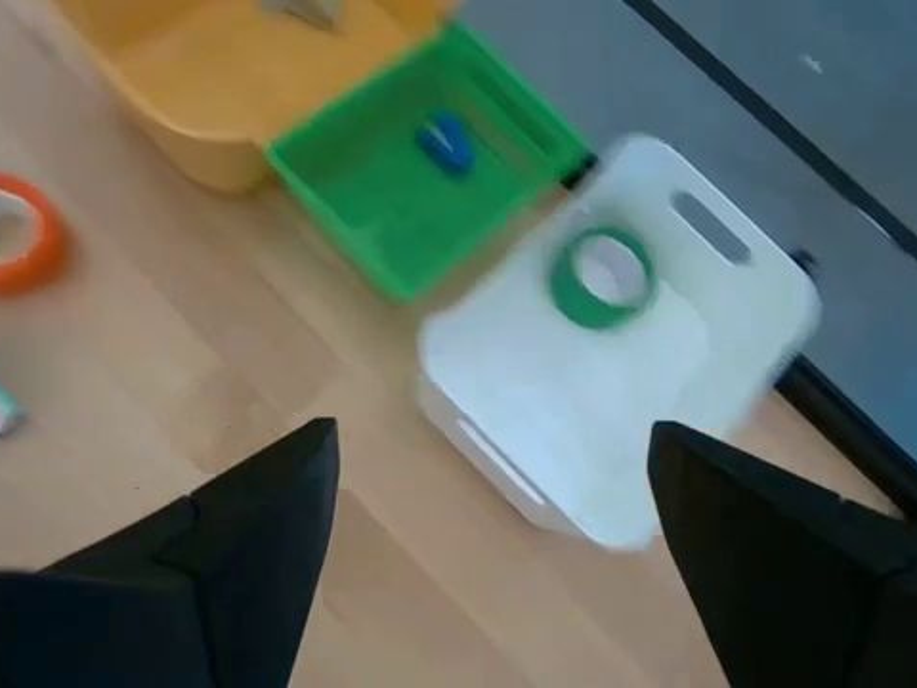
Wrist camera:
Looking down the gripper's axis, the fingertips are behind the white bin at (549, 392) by 0.24 m.
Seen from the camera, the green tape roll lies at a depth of 0.38 m.
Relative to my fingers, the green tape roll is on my right.
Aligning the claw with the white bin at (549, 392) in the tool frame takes 0.05 m right and 0.10 m down.
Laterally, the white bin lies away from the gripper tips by 0.05 m right.
